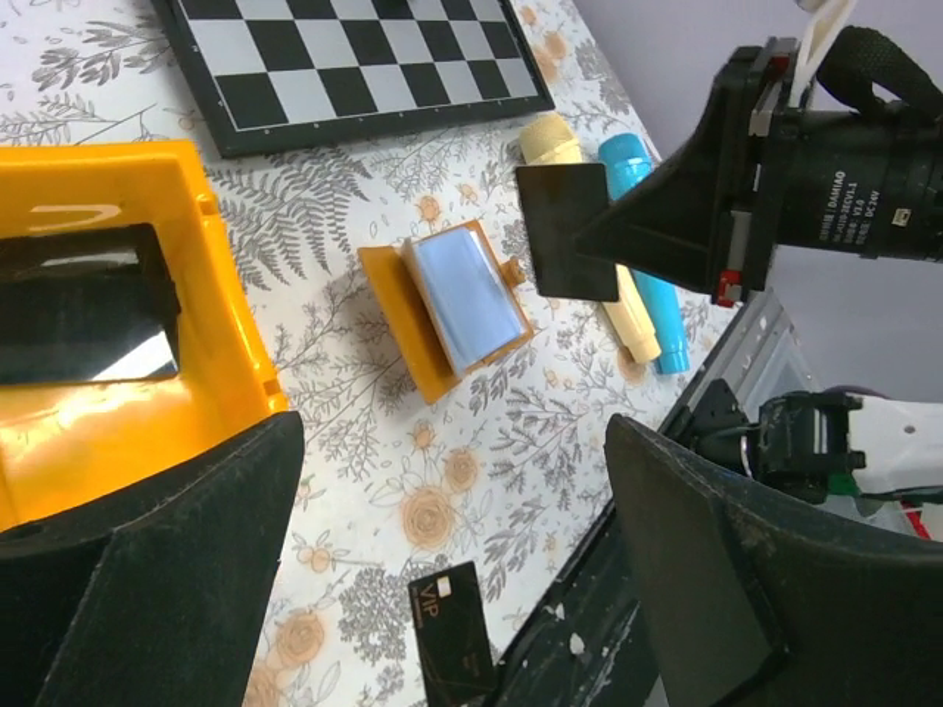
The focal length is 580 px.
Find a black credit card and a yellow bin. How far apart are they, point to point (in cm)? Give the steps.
Black credit card: at (563, 230), depth: about 32.9 cm
Yellow bin: at (221, 332), depth: about 27.7 cm
Gap in the image plane: about 18.4 cm
Depth gap = 32.9 - 27.7 = 5.2 cm
Distance = sqrt(gap in the image plane^2 + depth gap^2) = sqrt(18.4^2 + 5.2^2) = 19.1 cm
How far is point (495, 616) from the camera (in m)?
0.398
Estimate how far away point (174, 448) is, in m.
0.303
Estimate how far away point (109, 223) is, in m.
0.298
